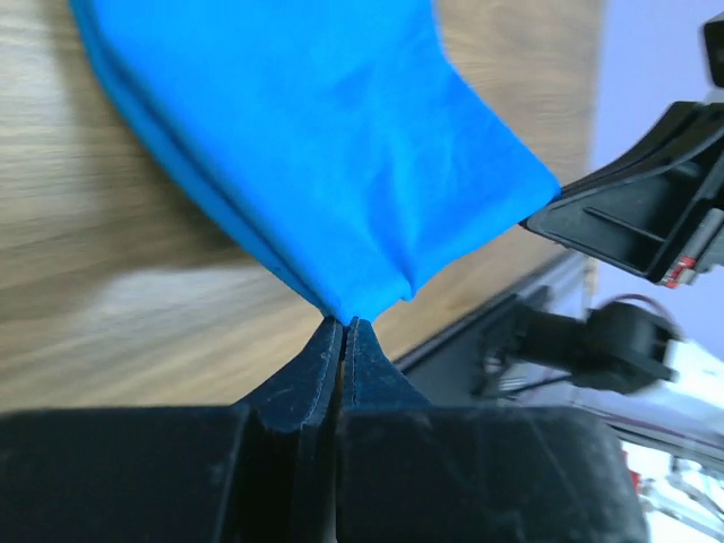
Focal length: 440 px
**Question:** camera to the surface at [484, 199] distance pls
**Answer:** Approx. 24.1 cm

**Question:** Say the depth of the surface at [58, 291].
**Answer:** Approx. 16.0 cm

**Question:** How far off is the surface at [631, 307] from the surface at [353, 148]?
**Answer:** Approx. 36.6 cm

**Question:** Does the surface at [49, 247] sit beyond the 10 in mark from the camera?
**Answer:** Nope

